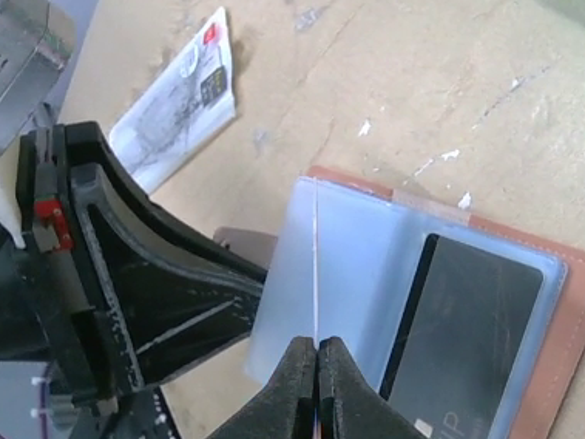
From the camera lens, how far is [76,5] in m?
0.63

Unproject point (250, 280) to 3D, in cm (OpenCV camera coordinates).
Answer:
(-1.9, 2.8, 27.4)

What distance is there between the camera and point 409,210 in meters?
0.25

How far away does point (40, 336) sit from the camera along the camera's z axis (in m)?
0.23

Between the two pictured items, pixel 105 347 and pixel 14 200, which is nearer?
pixel 14 200

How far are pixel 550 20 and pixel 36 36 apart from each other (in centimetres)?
17.4

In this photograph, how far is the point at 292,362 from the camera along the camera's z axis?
0.12 m

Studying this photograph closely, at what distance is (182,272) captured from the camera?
242 mm

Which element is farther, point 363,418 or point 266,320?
point 266,320

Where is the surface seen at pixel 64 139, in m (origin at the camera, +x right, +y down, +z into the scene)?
(-0.086, -0.029, 0.237)

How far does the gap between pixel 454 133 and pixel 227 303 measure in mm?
121

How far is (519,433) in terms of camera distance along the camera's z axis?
0.659 ft

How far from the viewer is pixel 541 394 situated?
7.82 inches

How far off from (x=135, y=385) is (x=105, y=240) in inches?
2.80

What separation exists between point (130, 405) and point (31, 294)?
24.1 cm

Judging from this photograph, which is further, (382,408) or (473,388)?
(473,388)

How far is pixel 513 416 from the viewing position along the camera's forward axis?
0.20 meters

